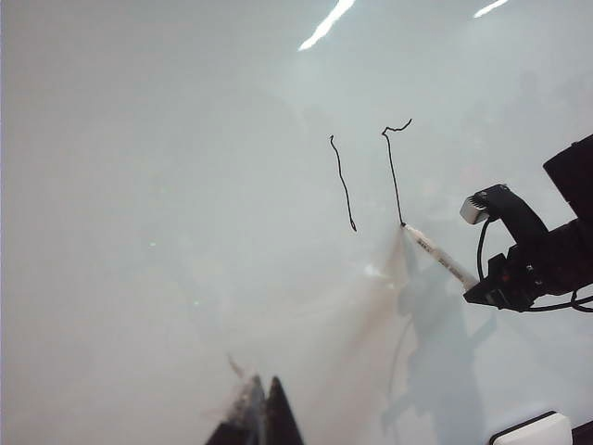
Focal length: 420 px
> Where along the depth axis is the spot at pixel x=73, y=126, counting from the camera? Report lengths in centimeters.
around 46.8 cm
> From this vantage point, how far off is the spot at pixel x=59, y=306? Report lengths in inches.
around 19.0 in
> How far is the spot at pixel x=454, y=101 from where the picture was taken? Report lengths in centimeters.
around 57.0 cm
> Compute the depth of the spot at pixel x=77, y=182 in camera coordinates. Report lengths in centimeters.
around 47.4 cm
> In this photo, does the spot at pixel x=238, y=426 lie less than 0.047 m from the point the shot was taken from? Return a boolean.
false
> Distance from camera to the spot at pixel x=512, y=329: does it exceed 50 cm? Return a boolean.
true
